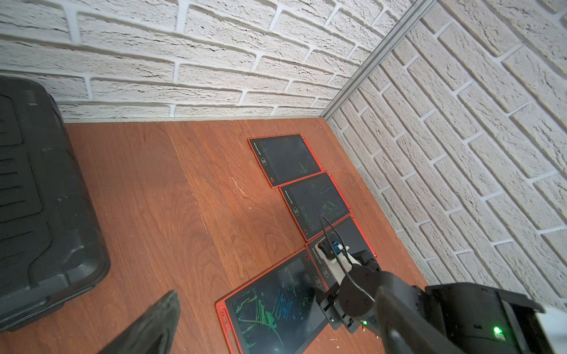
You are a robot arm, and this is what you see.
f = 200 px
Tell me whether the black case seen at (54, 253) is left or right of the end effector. left
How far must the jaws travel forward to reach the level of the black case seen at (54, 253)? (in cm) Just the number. 8.8
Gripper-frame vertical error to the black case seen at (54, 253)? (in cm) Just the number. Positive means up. -6.5
